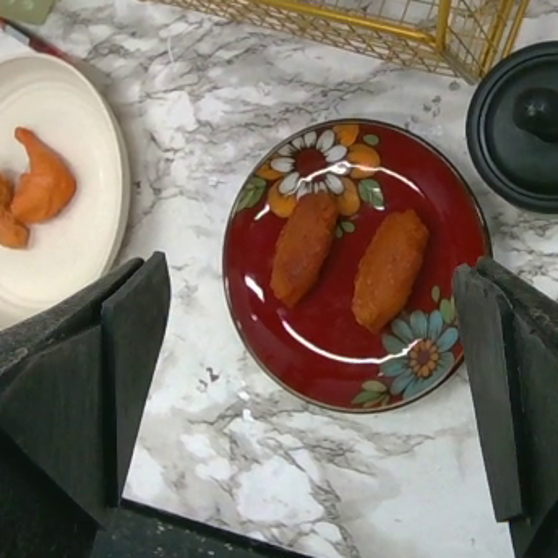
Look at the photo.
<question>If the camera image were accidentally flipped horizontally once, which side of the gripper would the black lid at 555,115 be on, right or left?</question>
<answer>Left.</answer>
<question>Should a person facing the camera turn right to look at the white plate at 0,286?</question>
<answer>Yes.</answer>
